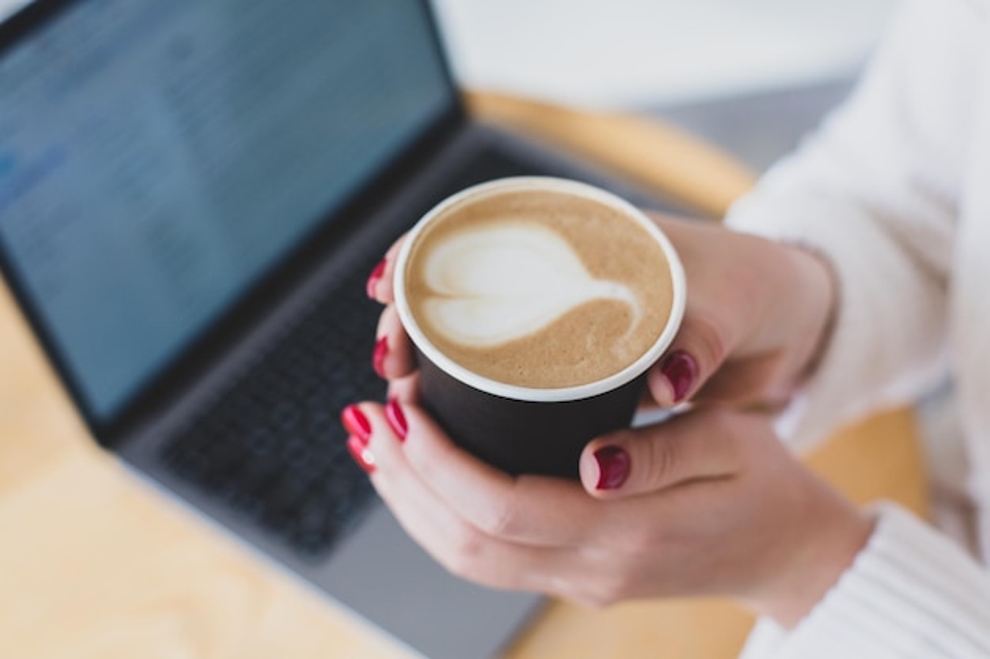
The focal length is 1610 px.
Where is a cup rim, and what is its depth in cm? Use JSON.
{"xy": [540, 391], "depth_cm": 44.5}
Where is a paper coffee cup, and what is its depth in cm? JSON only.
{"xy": [535, 316], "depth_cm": 47.3}
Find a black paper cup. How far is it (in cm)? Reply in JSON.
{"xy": [529, 408], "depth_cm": 45.7}
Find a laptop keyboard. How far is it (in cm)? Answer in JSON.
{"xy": [299, 414], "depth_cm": 65.0}
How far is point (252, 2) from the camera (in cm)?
64.9
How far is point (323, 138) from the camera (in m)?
0.705
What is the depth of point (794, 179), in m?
0.673
